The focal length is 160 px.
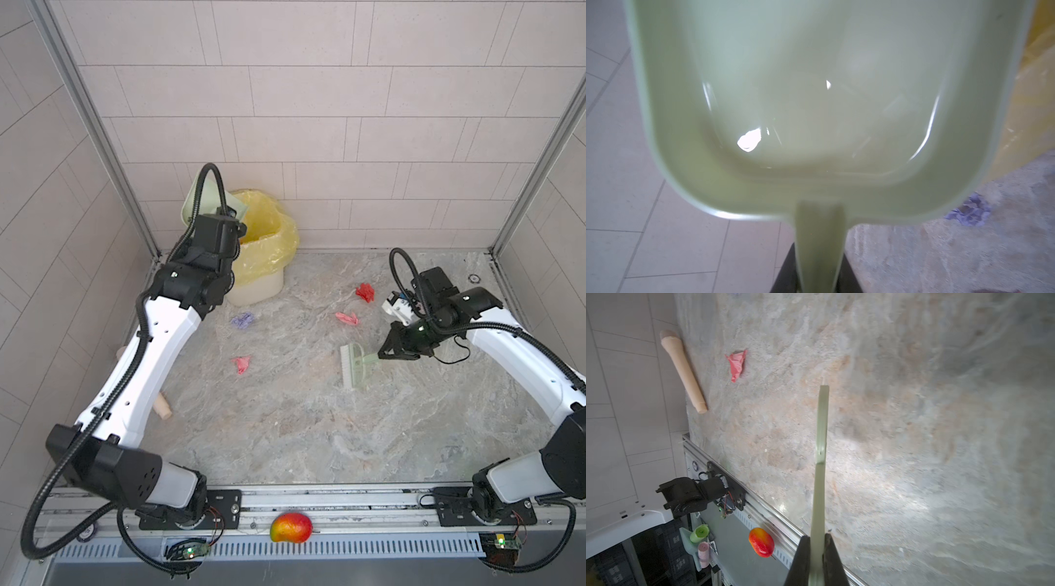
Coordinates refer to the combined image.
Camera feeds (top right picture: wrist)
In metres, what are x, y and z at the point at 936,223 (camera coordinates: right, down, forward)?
(0.256, 0.130, 0.337)

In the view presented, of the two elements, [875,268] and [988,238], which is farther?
[875,268]

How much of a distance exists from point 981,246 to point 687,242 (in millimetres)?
525

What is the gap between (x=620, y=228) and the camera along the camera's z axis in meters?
0.26

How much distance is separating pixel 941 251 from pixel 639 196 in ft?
1.84

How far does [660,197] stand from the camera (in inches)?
11.58

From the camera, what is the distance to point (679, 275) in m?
0.28

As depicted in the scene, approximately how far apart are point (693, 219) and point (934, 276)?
0.48 m

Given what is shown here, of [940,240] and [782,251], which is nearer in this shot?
[940,240]

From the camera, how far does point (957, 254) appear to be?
0.30 metres

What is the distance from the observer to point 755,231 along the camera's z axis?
375 mm

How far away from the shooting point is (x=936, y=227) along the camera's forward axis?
1.098ft

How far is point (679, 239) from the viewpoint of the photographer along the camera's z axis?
11.57 inches

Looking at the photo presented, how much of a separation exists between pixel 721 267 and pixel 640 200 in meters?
0.18

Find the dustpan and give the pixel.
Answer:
[814, 101]

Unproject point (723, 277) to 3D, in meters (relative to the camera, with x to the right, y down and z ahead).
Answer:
(-0.171, 0.217, 0.311)

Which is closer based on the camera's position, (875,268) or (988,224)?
(988,224)

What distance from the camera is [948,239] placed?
12.50 inches
